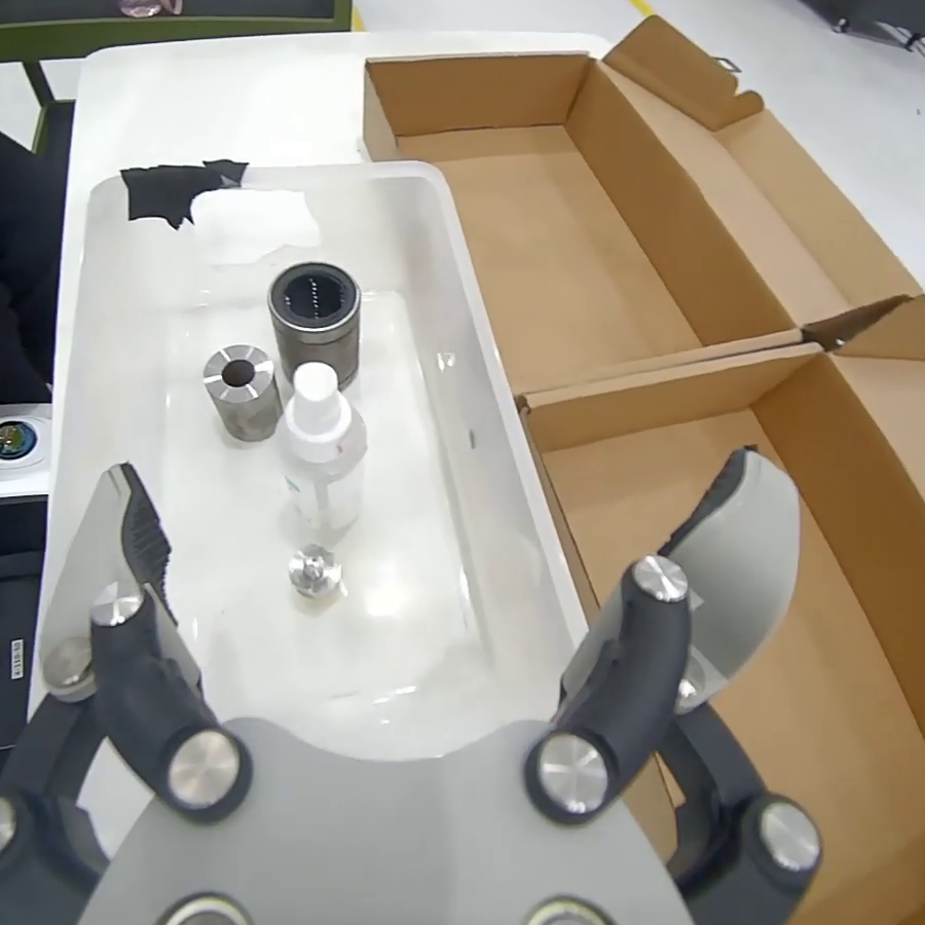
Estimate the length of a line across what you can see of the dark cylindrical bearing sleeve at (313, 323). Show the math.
Actual span ≈ 4.6 cm
Edges: (272, 323), (358, 324)
Span in the image = sqrt((358 - 272)^2 + (324 - 323)^2) = 86 px
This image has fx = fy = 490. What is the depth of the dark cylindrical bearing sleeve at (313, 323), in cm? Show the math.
Distance = focal length * actual span / span in the image = 490 * 4.6 / 86 = 26.2 cm
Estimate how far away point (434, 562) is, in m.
0.286
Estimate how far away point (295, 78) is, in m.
0.476
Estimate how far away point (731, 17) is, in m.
2.041
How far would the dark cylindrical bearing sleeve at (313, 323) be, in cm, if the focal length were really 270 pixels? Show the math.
Distance = focal length * actual span / span in the image = 270 * 4.6 / 86 = 14.4 cm
